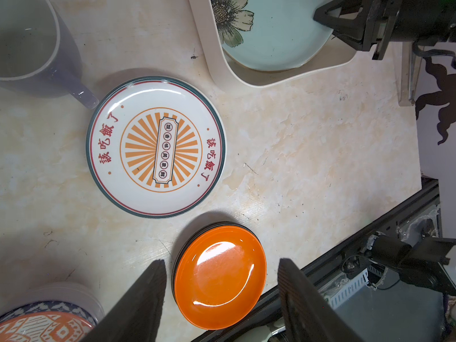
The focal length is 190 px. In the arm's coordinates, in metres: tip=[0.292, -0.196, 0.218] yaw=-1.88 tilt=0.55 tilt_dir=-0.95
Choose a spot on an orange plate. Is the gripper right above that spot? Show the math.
Orange plate: at (220, 279)
Spot straight below the gripper: (170, 197)
Offset right in the image ≈ 0.079 m
Offset up in the image ≈ -0.136 m
Image right, in the arm's axes = (cos(yaw), sin(yaw)) = (cos(-1.88), sin(-1.88)) = (-0.304, -0.953)
Image up, in the arm's axes = (-sin(yaw), cos(yaw)) = (0.953, -0.304)
Move = offset right × image right + offset up × image up = 0.079 × (-0.304, -0.953) + (-0.136) × (0.953, -0.304) = (-0.154, -0.034) m
New position = tip + move = (0.292, -0.196) + (-0.154, -0.034) = (0.138, -0.230) m
Distance to move = √((-0.154)² + (-0.034)²) = 0.158 m
Lined up (within 0.02 m)? 0.158 ≥ 0.02, so no
